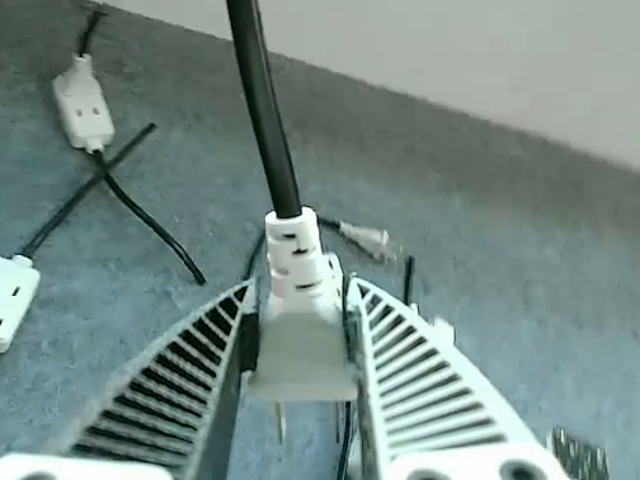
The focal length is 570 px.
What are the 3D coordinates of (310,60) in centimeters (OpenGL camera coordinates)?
(-0.9, 17.1, -54.1)

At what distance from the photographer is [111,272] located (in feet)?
1.238

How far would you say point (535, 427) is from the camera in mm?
470

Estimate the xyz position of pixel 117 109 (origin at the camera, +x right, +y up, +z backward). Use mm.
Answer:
(-154, 99, -431)

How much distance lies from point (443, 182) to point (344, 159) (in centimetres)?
10.5

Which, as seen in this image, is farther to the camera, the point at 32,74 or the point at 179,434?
the point at 32,74

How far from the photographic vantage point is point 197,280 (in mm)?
399

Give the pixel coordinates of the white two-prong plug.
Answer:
(295, 348)

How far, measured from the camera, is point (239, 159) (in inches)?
18.06

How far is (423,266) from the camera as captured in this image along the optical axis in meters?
0.491

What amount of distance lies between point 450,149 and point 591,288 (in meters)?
0.192

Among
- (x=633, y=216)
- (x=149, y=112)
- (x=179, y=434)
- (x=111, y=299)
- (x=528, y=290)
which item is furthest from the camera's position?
(x=633, y=216)

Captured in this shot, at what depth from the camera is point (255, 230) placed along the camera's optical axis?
438 millimetres

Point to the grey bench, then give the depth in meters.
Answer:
[536,290], 0.536 meters

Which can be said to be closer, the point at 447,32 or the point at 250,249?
the point at 250,249

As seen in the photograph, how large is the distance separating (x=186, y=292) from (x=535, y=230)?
354 mm

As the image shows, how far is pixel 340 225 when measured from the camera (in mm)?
469

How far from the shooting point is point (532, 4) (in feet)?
1.593

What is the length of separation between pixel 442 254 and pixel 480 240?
0.051 metres
